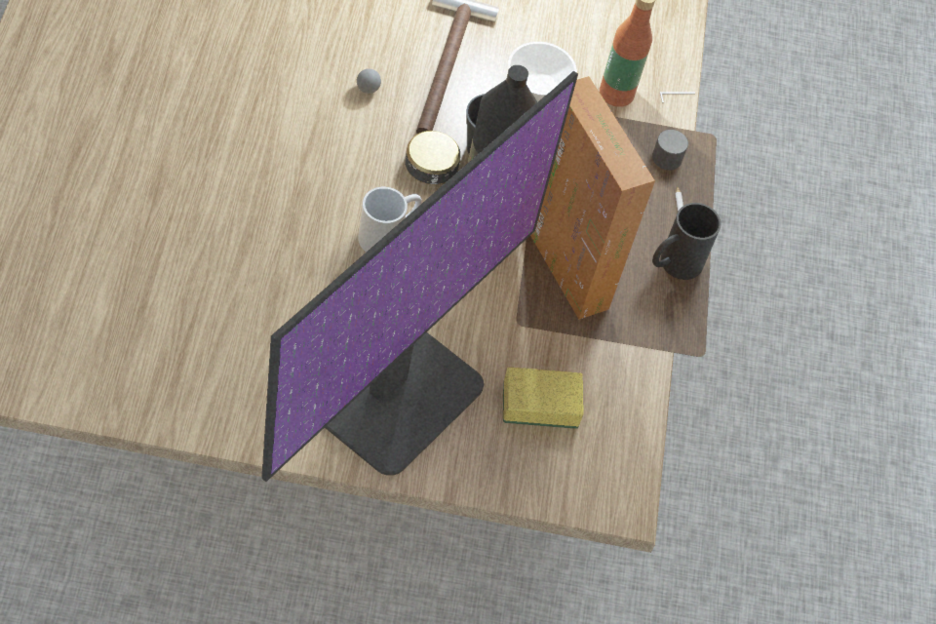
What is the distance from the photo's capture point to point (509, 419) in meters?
2.476

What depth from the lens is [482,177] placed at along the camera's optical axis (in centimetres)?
217.0

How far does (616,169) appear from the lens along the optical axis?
7.715 ft

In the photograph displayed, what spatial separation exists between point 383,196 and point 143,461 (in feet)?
2.521

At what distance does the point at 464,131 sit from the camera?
276.9 centimetres

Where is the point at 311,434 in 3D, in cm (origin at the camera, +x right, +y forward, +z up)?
(-20.4, 226.0, -16.0)

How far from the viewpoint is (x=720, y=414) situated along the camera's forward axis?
3.251 meters

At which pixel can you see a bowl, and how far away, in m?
[542, 65], 2.850 m

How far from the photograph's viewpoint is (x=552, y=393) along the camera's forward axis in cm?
247.5

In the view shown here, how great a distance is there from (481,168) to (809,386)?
4.493ft

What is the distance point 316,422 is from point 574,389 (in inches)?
16.68

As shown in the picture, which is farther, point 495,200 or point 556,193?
point 556,193

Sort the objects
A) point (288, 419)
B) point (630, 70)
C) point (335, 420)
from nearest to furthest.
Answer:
point (288, 419), point (335, 420), point (630, 70)

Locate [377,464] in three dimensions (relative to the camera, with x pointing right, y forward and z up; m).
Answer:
(-0.126, 2.411, -0.212)

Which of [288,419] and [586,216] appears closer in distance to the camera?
[288,419]

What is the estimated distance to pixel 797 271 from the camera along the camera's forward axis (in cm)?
345.9

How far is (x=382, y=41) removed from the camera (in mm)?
2850

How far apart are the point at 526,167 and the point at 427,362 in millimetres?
373
